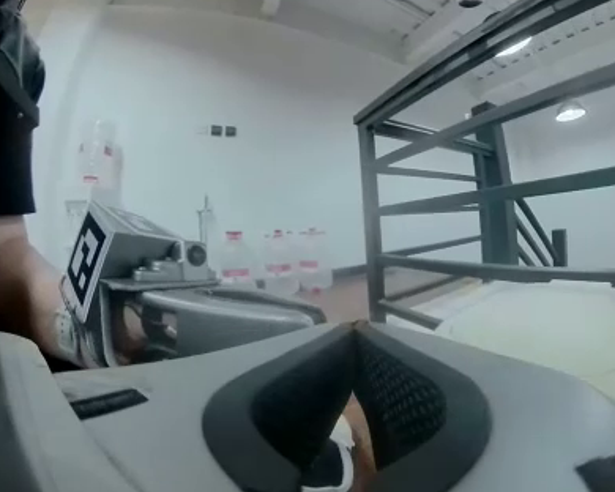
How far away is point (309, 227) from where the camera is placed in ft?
7.925

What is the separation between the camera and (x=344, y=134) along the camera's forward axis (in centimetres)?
252.7

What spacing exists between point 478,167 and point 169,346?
5.871 ft

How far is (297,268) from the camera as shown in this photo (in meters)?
2.273

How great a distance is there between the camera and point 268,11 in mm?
2034

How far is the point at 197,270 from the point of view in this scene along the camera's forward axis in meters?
0.185

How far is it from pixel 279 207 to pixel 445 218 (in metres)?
2.249

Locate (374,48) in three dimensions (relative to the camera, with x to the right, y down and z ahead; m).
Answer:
(0.874, -2.859, 2.630)

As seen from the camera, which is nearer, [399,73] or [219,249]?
[219,249]

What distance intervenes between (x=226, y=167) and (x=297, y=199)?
0.750 meters

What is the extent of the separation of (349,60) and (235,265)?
2845 mm

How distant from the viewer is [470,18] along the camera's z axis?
1.752 meters

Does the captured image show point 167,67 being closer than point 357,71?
Yes

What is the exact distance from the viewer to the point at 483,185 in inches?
50.82

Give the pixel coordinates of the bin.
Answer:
[547,328]

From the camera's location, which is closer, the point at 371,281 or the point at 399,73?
the point at 371,281

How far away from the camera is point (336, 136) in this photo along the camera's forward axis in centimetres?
249.7

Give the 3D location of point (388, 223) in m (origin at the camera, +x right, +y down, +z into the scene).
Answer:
(0.933, -0.251, 2.637)
